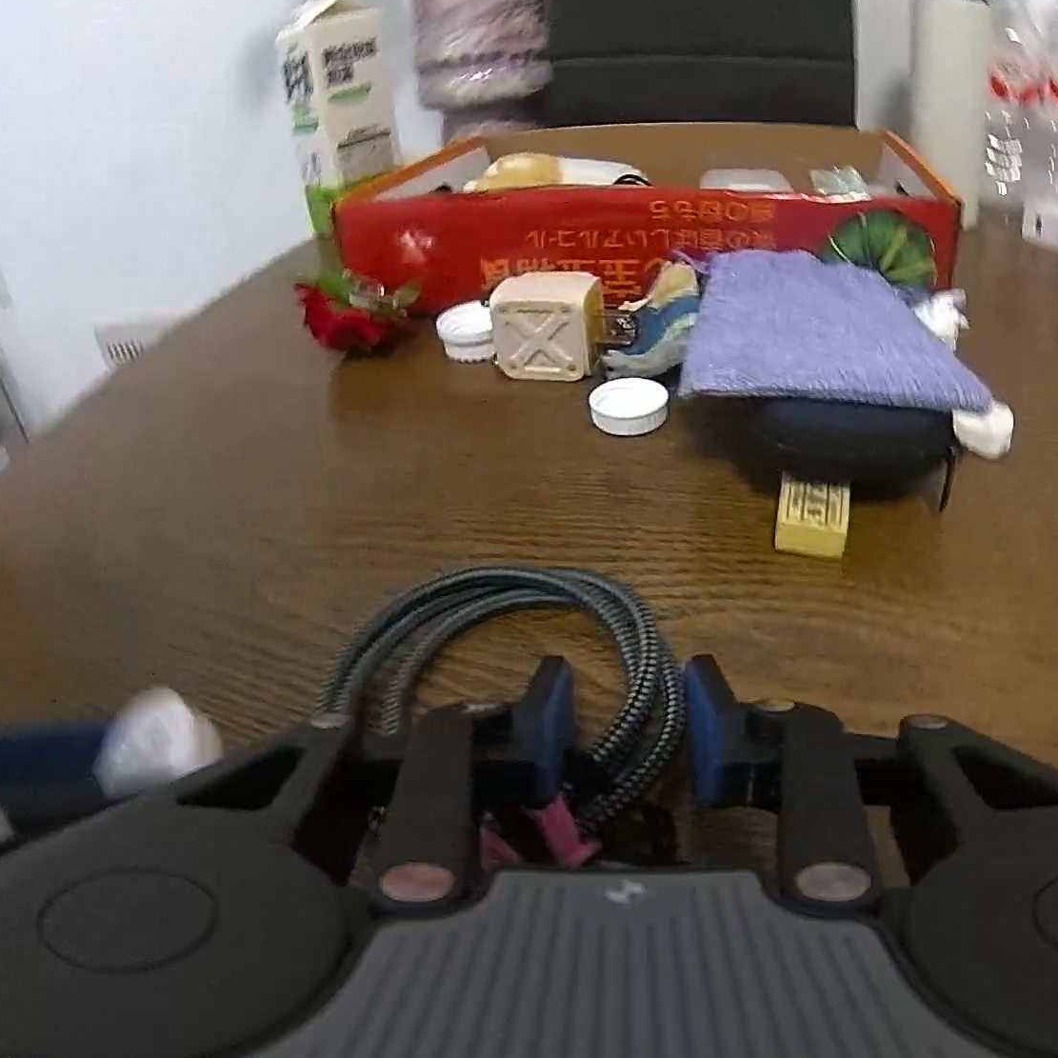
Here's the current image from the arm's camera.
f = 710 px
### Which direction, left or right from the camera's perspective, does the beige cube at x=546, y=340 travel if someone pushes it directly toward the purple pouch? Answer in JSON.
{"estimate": "right"}

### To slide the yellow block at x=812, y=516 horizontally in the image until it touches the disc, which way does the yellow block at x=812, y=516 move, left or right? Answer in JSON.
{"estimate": "left"}

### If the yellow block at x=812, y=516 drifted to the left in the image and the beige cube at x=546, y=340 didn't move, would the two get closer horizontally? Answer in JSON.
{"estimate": "yes"}

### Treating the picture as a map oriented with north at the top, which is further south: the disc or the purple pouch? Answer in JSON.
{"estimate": "the disc"}

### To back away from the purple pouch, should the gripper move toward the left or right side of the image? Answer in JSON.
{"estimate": "left"}

